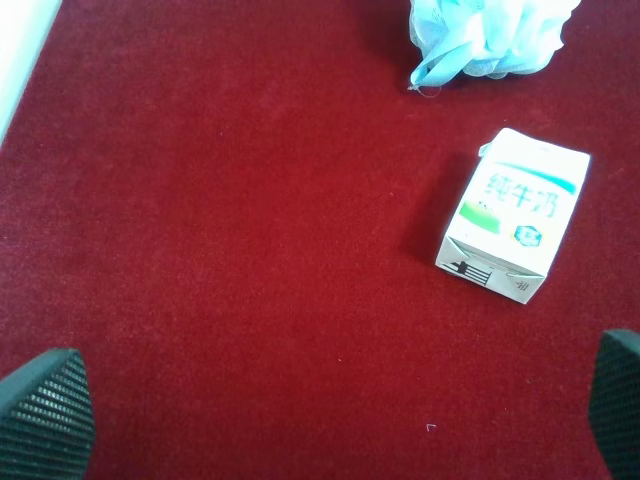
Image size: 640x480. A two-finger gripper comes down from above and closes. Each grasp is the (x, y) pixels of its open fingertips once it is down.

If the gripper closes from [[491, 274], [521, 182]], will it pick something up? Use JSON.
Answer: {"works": false, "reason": "too_narrow"}

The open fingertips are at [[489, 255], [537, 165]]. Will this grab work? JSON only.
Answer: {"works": false, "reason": "finger_hits_object"}

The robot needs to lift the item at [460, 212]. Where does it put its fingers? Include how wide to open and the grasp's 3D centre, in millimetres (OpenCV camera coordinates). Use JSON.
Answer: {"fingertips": [[448, 197], [574, 244]], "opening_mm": 87, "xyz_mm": [126, -15, 415]}

